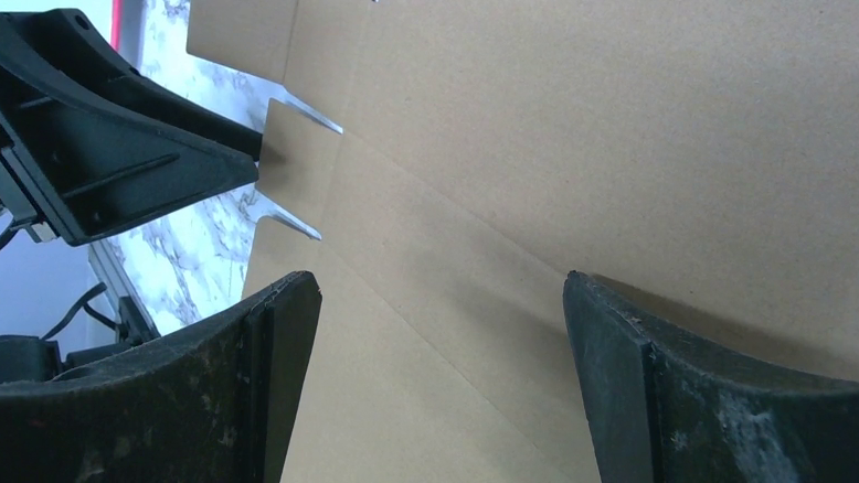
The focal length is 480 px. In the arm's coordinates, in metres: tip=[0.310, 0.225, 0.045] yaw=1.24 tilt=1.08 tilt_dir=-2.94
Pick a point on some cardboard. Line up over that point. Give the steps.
Cardboard: at (631, 118)
Where the gripper would land: (503, 272)
Gap right in the image ~ 0.048 m
Gap up in the image ~ 0.048 m
Image right, in the arm's axes = (cos(yaw), sin(yaw)) = (cos(1.24), sin(1.24)) = (0.325, 0.946)
Image up, in the arm's axes = (-sin(yaw), cos(yaw)) = (-0.946, 0.325)
Move = gap right * image right + gap up * image up = 0.048 * (0.325, 0.946) + 0.048 * (-0.946, 0.325) = (-0.030, 0.061) m
New position = tip + move = (0.310, 0.225) + (-0.030, 0.061) = (0.280, 0.286) m
Length of the move = sqrt((-0.030)**2 + 0.061**2) = 0.068 m
Already lined up (within 0.02 m)? 0.068 >= 0.02, so no
